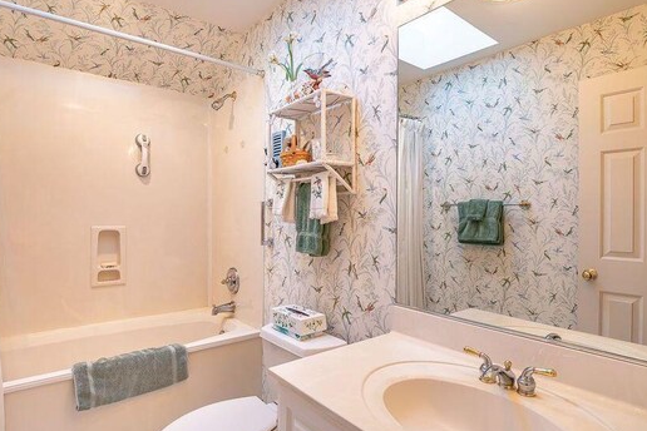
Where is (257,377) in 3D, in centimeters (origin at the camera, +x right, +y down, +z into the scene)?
(-39, 97, 218)

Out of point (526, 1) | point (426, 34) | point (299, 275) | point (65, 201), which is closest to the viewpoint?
point (526, 1)

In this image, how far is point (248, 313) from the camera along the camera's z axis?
2375mm

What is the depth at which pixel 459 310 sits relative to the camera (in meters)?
1.23

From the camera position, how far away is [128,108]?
8.14ft

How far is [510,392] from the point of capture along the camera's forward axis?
3.04ft

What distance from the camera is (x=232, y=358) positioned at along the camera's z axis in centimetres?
209

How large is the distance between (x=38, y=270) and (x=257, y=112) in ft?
5.37

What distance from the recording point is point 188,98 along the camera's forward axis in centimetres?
274

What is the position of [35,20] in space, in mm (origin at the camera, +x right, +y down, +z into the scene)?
(-1553, -1053, 1943)

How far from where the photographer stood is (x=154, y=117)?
102 inches

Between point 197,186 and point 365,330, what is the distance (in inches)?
73.1

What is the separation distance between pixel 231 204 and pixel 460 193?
178cm

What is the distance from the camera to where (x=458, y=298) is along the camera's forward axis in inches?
48.9

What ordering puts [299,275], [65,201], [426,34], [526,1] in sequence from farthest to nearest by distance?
1. [65,201]
2. [299,275]
3. [426,34]
4. [526,1]

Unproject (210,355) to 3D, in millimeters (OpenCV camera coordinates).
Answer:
(-625, 770, 2008)

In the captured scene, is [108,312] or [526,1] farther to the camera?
[108,312]

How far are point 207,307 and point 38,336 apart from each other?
1.04 m

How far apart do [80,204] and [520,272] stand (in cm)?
249

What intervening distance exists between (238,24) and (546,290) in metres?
2.20

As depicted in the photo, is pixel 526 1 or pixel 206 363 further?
pixel 206 363

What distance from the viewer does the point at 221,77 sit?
2658 millimetres

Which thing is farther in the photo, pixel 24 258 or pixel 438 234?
pixel 24 258
